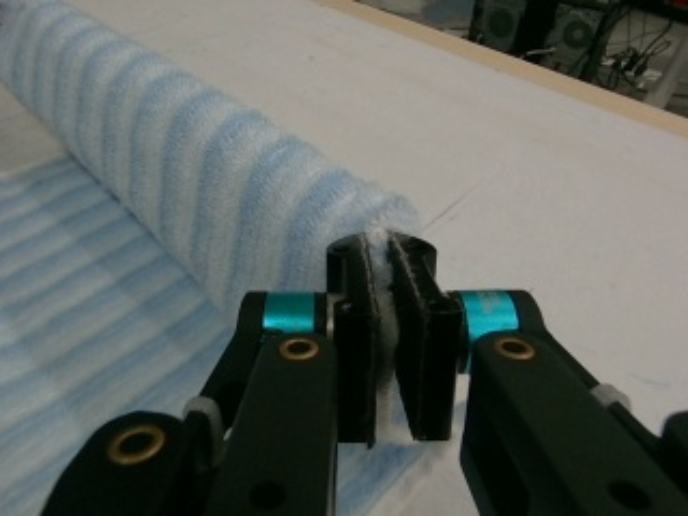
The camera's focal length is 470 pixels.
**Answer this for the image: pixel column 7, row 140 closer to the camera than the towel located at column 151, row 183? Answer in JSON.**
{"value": false}

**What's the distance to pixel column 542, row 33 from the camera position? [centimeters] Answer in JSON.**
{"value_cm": 152.6}

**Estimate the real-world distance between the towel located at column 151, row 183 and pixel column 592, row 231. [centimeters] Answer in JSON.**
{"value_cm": 21.6}

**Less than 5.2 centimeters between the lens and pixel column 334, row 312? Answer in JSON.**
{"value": false}

